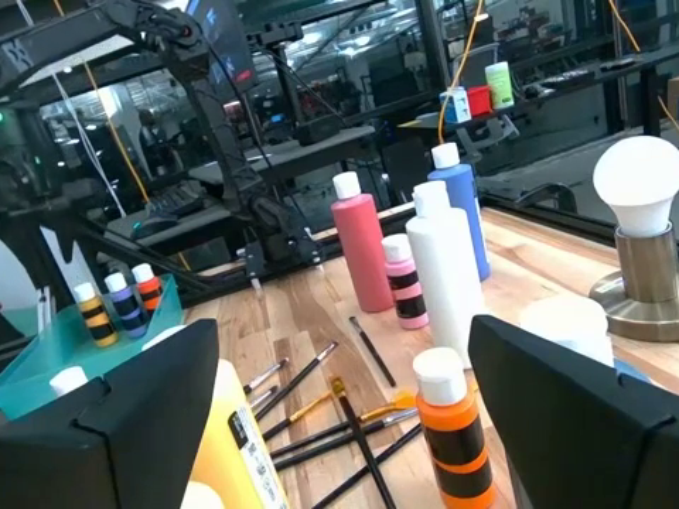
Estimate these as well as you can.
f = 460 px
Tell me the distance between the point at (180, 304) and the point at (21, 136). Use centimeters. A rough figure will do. 32 cm
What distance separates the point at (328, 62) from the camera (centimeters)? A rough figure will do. 328 cm
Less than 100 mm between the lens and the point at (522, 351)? Yes
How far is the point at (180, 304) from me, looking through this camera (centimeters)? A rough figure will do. 71 cm
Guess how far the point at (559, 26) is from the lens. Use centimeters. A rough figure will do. 333 cm
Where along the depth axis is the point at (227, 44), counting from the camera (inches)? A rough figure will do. 45 in
